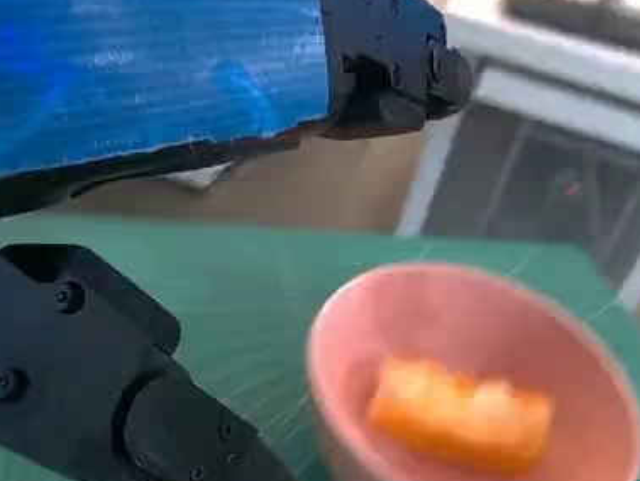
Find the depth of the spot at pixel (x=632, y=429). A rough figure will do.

371 mm

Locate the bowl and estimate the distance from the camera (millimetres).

(x=593, y=480), 365 mm

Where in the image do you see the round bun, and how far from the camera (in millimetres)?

I don't see a round bun.

